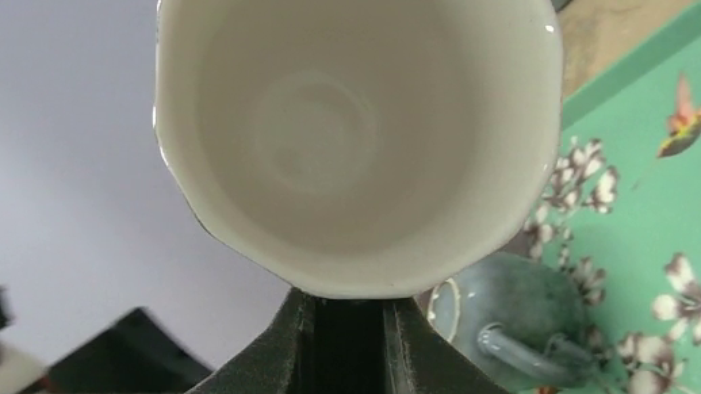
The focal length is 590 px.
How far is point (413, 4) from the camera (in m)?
0.127
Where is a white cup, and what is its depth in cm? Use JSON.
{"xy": [360, 60], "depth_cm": 13.7}
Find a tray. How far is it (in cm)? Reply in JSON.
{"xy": [659, 221], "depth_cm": 34.4}
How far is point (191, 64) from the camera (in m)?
0.113
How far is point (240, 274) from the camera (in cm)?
80.2
